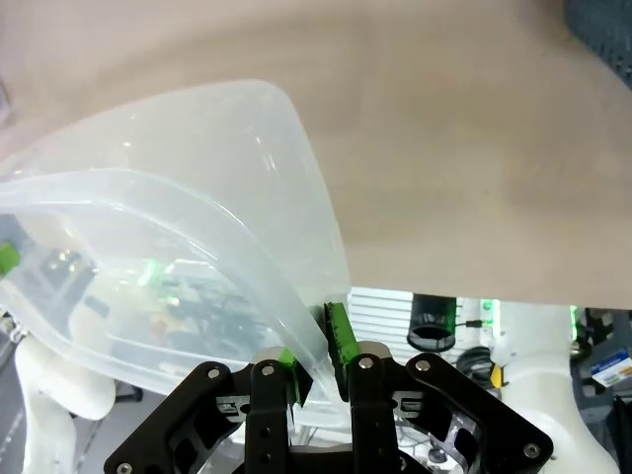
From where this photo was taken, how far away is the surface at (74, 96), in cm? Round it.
It's roughly 32 cm from the lens.
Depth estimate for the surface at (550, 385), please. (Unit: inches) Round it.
About 15 in from the camera.
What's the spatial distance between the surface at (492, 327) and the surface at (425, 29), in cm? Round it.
Somewhere around 47 cm.
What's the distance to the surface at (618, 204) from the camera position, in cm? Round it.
24 cm, roughly.
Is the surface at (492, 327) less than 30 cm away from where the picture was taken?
no
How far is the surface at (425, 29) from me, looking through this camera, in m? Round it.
Somewhere near 0.21 m.
